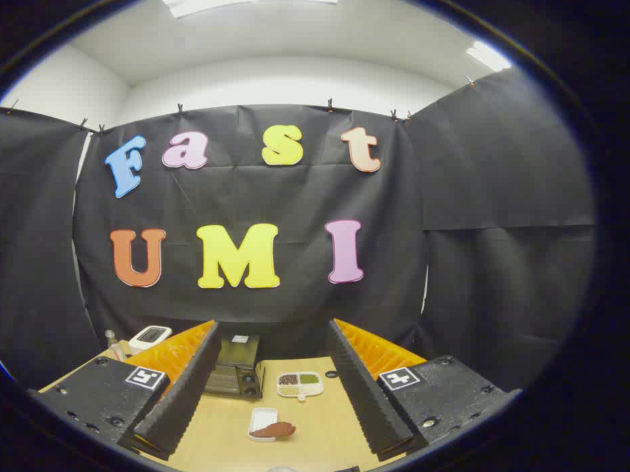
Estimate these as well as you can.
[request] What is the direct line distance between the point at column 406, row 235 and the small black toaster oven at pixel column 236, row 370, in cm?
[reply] approximately 92.8 cm
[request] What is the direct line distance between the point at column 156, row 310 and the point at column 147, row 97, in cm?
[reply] approximately 148.8 cm
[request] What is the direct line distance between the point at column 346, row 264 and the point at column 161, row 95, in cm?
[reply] approximately 155.4 cm
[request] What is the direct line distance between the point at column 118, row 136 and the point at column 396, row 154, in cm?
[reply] approximately 156.8 cm
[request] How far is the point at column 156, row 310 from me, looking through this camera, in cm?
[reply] approximately 72.5 cm
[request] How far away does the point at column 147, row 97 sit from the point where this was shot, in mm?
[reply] approximately 764 mm
